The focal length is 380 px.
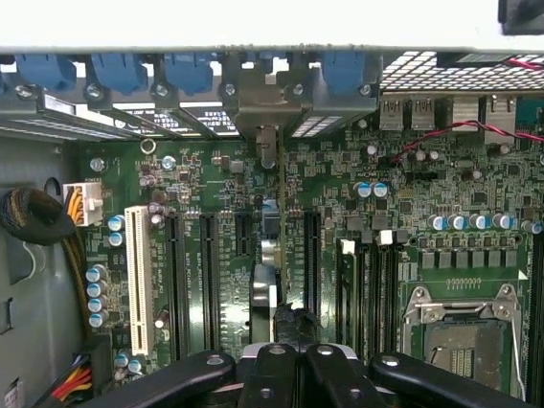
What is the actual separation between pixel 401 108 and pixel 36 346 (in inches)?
8.97

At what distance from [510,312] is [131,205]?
0.797 ft

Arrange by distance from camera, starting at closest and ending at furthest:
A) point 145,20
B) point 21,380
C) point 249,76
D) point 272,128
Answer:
point 145,20 → point 249,76 → point 272,128 → point 21,380

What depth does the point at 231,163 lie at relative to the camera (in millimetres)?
223

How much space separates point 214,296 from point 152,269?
4.0cm

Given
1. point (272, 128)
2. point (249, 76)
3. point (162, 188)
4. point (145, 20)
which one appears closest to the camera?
point (145, 20)

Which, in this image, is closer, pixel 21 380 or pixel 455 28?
pixel 455 28

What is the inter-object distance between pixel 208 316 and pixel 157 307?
31 millimetres

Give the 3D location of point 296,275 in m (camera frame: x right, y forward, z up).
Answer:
(0.015, 0.229, -0.043)

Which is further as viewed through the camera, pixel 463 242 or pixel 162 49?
pixel 463 242

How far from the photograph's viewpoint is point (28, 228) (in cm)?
16.2

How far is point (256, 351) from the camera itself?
0.358 ft

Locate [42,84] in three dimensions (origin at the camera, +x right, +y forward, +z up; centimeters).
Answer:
(-6.3, 10.3, 3.3)

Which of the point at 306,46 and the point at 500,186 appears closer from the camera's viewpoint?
the point at 306,46

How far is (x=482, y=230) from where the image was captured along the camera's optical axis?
231 mm

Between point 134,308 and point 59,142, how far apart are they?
0.336ft

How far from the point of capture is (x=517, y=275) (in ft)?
0.766

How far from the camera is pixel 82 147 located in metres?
0.219

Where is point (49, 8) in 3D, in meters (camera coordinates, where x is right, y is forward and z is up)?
(-0.043, 0.072, 0.038)

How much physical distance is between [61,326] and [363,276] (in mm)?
175

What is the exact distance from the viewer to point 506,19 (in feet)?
0.242

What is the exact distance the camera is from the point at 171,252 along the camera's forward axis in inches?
8.84

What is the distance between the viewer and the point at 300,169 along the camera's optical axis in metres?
0.225
